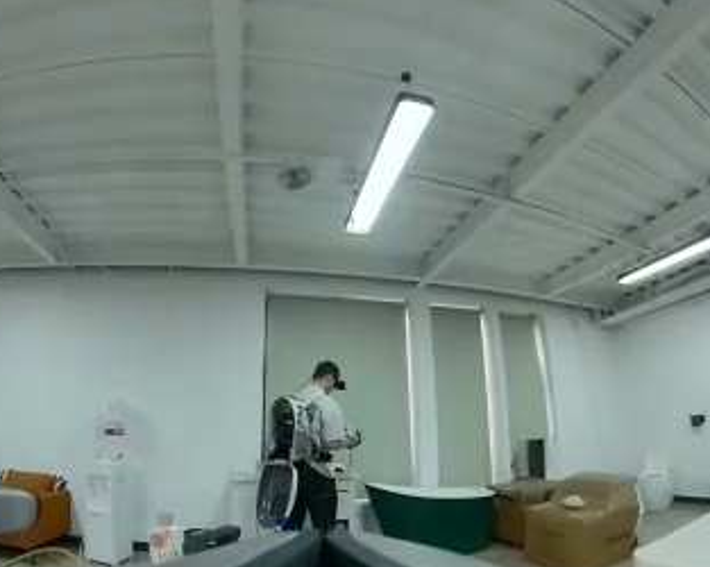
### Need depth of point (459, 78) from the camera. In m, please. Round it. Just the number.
1.8

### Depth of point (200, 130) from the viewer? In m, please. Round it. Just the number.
2.0

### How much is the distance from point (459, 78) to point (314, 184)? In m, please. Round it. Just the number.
1.2

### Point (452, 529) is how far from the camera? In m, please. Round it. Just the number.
2.3

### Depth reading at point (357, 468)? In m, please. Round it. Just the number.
3.0

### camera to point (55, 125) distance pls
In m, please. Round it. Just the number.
1.7

